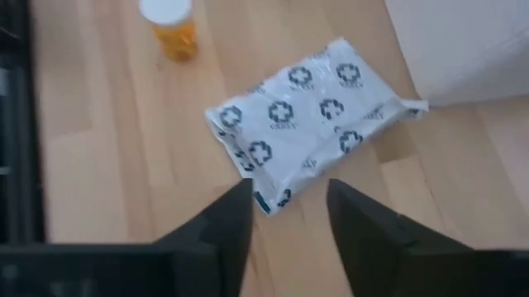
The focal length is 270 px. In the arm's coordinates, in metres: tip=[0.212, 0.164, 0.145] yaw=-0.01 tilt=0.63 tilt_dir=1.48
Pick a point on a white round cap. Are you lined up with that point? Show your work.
White round cap: at (166, 12)
Spot straight below the gripper: (268, 208)
Offset right in the picture: about -0.093 m
Offset up in the picture: about 0.167 m
Picture right, in the arm's axes = (cos(yaw), sin(yaw)) = (cos(-0.01), sin(-0.01)) = (1.000, -0.010)
Picture up, in the arm's axes = (-sin(yaw), cos(yaw)) = (0.010, 1.000)
Move = offset right * picture right + offset up * picture up = -0.093 * (1.000, -0.010) + 0.167 * (0.010, 1.000) = (-0.091, 0.168) m
Target = tip + move = (0.212, 0.164) + (-0.091, 0.168) = (0.121, 0.332) m
Length of the move = sqrt((-0.091)^2 + 0.168^2) = 0.191 m
Lined up (within 0.02 m)? 0.191 >= 0.02, so no
